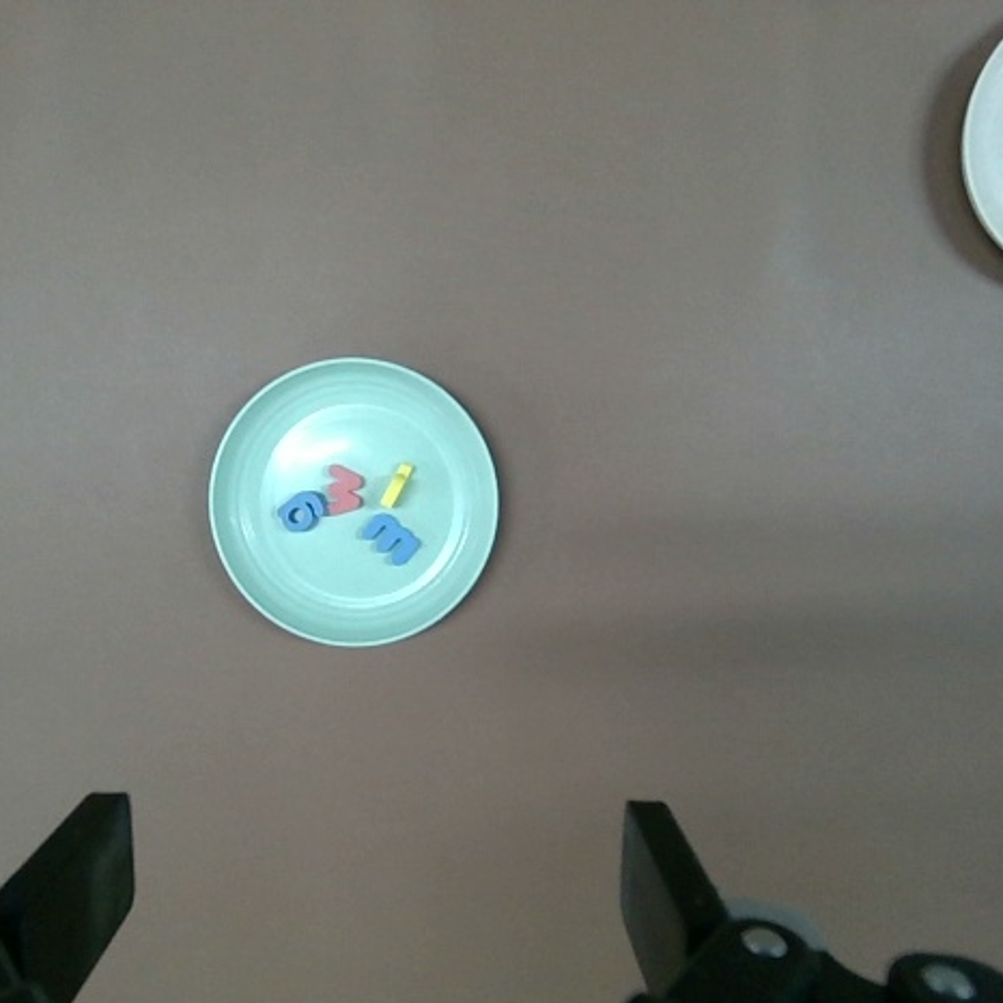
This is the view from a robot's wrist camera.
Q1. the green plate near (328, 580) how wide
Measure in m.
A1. 0.200

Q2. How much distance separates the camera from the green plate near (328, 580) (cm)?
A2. 59.9

